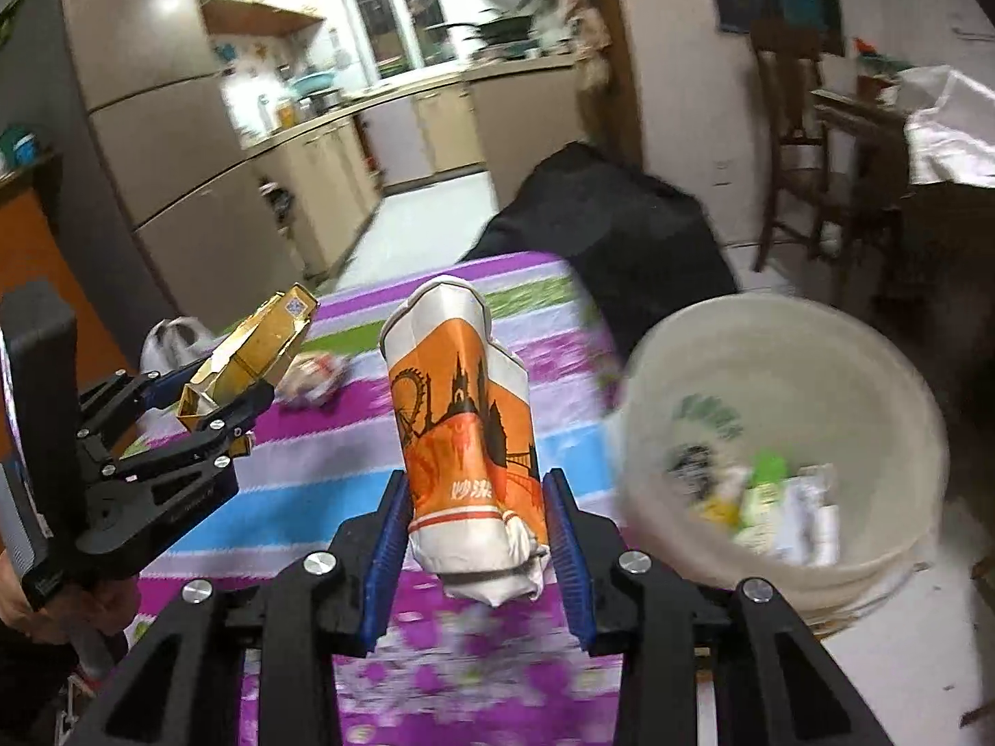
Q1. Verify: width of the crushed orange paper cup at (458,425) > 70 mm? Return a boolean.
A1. false

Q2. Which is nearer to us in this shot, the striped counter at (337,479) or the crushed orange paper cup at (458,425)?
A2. the crushed orange paper cup

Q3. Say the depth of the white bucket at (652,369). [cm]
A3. 28.9 cm

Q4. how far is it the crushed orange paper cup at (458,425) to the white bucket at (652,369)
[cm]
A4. 22.5 cm

